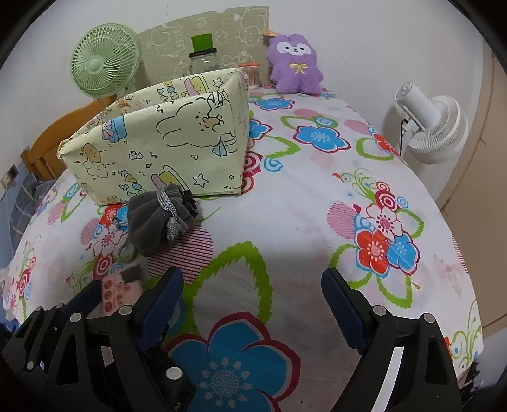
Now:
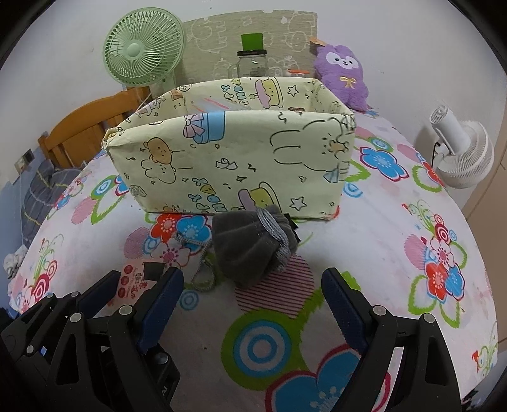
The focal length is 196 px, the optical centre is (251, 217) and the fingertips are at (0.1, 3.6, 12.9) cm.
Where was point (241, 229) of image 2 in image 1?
[142, 206]
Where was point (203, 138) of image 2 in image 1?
[115, 138]
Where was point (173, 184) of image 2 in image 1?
[107, 178]
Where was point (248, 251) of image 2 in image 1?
[145, 223]
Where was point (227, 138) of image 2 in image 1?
[130, 135]
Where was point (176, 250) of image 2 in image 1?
[113, 232]
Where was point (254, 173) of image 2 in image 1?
[156, 159]
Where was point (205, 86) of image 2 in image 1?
[145, 92]
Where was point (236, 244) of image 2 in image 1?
[138, 219]
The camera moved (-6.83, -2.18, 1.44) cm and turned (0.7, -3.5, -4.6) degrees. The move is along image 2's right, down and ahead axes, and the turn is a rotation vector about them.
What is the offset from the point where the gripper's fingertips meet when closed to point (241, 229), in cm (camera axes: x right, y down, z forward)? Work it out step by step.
Match in image 1: (142, 206)
Lens distortion: too large to triangulate
Estimated depth: about 12.7 cm
Right of the camera = (x - centre x) * depth / focal length = (241 - 251) * 12.7 / 196 = -0.6 cm
Down from the camera = (y - centre y) * depth / focal length = (229 - 217) * 12.7 / 196 = 0.8 cm
From the fingertips = (right, down, depth) - fingertips = (-0.6, 0.8, 12.7) - (0.1, 3.6, 12.9) = (-0.7, -2.8, -0.2) cm
Between the fingers? no
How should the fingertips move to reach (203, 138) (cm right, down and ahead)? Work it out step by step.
Match in image 1: (115, 138)
Lens distortion: too large to triangulate
Estimated depth: about 11.5 cm
Right of the camera: about -3.1 cm
Down from the camera: about -5.0 cm
From the fingertips = (right, down, depth) - fingertips = (-3.1, -5.0, 11.5) - (0.1, 3.6, 12.9) = (-3.2, -8.6, -1.4) cm
Between the fingers? no
